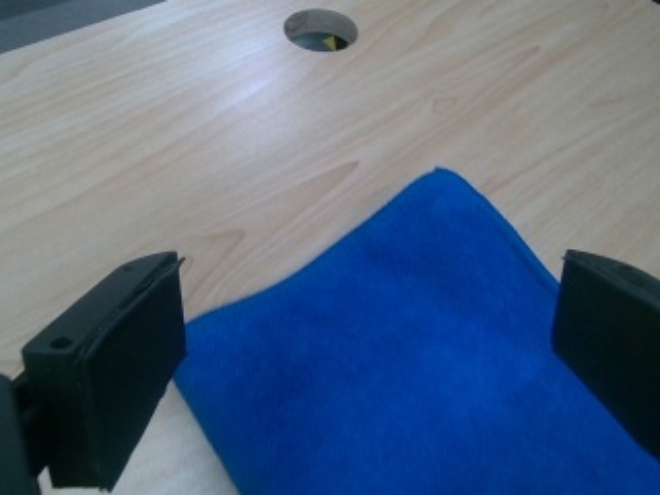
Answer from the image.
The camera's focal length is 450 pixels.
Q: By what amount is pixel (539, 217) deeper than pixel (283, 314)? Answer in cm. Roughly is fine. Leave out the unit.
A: 5
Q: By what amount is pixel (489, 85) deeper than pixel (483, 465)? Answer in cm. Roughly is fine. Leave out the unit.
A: 12
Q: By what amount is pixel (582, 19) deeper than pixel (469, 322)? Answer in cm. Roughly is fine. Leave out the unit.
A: 15
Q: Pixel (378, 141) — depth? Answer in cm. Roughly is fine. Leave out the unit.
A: 24
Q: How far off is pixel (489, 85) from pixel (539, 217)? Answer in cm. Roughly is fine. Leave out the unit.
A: 10
